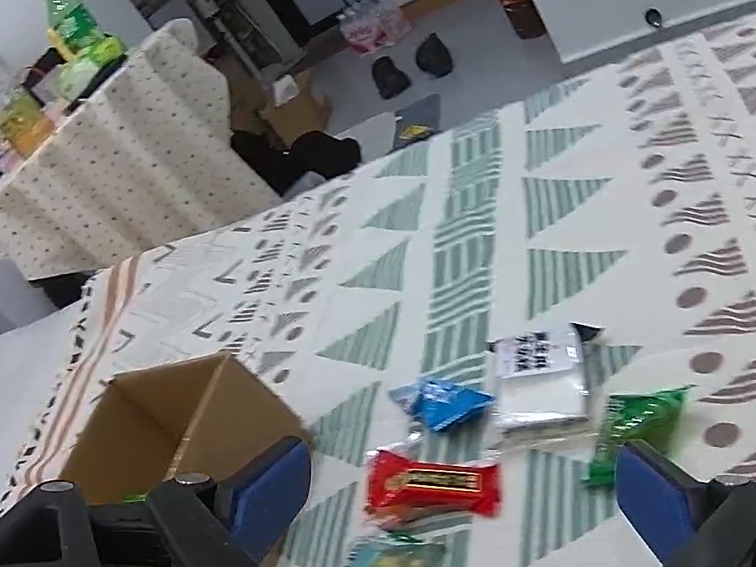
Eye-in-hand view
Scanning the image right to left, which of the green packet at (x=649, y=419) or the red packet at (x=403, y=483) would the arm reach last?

The red packet

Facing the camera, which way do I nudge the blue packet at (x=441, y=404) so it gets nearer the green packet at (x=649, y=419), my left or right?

Left

